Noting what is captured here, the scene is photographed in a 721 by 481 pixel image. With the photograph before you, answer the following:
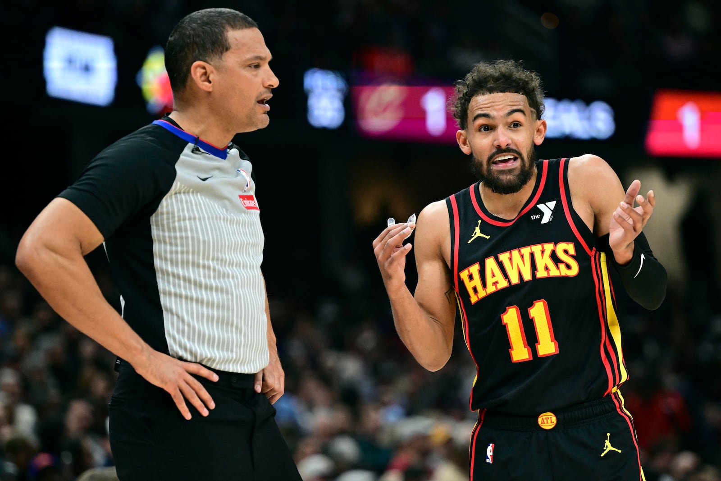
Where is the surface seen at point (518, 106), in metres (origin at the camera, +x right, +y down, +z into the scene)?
(0.70, -0.59, 3.74)

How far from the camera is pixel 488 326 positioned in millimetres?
3645

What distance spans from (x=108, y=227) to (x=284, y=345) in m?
10.6

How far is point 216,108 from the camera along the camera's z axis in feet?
10.2

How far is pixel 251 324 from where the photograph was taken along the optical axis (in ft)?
9.98

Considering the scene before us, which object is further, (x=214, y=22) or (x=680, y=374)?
(x=680, y=374)

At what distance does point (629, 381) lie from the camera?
12.6 meters

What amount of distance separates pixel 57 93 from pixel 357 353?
600cm

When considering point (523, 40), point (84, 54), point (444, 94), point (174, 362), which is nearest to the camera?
point (174, 362)

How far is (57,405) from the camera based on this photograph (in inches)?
318

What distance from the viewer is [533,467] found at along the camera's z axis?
3.43 metres

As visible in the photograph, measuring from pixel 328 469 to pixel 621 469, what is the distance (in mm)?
5215

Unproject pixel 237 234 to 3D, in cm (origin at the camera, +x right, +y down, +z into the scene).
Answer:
(-44, -2, 303)

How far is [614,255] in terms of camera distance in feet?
11.5

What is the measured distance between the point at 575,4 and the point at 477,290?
60.0 feet

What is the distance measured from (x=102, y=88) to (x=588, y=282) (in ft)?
30.4

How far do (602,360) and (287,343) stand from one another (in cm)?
972

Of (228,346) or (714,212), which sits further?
(714,212)

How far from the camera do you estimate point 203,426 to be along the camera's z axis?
288cm

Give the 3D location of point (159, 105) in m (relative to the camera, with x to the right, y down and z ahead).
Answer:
(-2.81, -1.89, 11.84)

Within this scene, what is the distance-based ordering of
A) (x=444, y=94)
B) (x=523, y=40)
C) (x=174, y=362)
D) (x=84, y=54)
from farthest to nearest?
(x=523, y=40) > (x=444, y=94) > (x=84, y=54) > (x=174, y=362)

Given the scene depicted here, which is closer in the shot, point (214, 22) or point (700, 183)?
point (214, 22)

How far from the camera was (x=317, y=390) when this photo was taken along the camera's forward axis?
11.0 m
